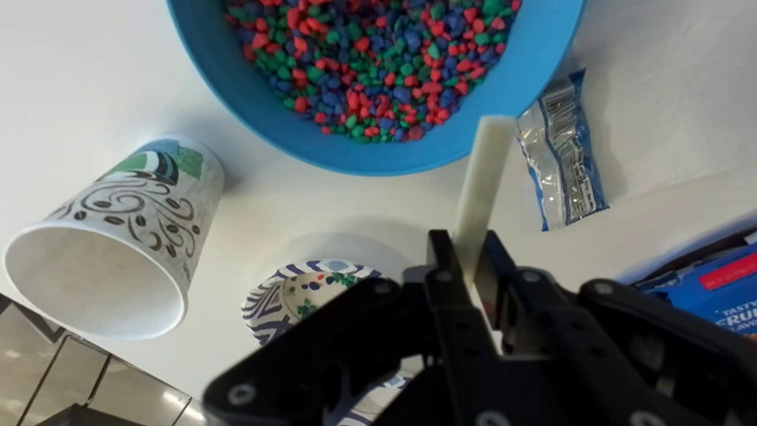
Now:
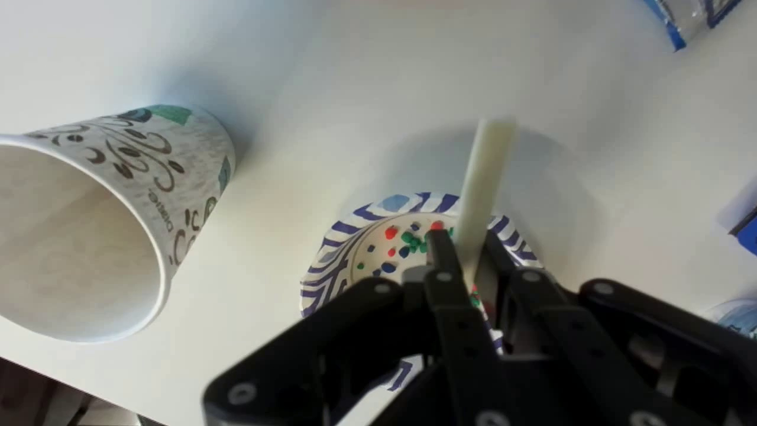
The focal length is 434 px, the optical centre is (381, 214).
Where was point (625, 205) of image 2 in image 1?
hidden
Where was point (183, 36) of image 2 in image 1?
[213, 98]
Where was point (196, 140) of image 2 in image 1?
[206, 193]
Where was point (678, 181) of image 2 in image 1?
hidden
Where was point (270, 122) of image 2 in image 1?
[261, 174]
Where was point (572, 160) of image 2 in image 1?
hidden
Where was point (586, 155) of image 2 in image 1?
hidden
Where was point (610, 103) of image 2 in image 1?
hidden
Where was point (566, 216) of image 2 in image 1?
hidden
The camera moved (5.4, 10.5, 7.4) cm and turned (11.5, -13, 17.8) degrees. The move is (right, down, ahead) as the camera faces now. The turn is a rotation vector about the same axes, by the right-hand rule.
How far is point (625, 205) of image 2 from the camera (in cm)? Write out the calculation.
Same point in image 1: hidden, so can't triangulate
Depth ≈ 26.3 cm
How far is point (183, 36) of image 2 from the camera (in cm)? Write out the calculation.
Same point in image 1: (213, 98)
Lens distortion: small
Corrected for the turn = (213, 98) rotated by (-11.5, 13, -17.8) degrees = (308, 228)
Parallax in y = 228 − 36 = 192 px
Pixels from centre = 228 − 214 = 14 px
Depth = (focal length × move down − pixels from centre × move ahead) ÷ parallax = (434 × 10.5 − 14 × 7.4) ÷ 192 = (4557 − 103.6) ÷ 192 = 4453.4 ÷ 192 = 23.2 cm
